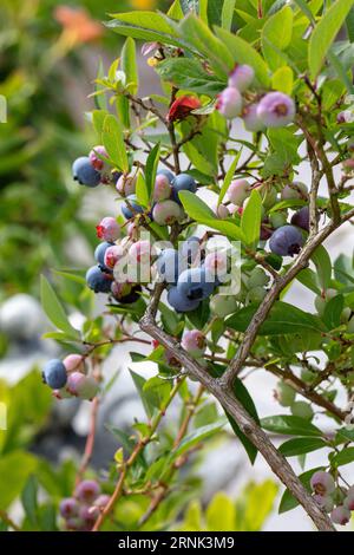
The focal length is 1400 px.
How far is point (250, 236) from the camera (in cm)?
58.2
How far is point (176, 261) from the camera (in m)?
0.60
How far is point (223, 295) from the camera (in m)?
0.62
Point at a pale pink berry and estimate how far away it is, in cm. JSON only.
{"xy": [276, 110], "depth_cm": 52.1}
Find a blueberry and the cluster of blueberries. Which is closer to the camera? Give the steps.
Blueberry: at (195, 283), depth ≈ 58.7 cm
Cluster of blueberries: at (259, 106), depth ≈ 52.4 cm
Depths: 52.4 < 58.7
Answer: cluster of blueberries
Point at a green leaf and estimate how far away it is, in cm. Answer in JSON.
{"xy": [277, 320], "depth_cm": 61.5}
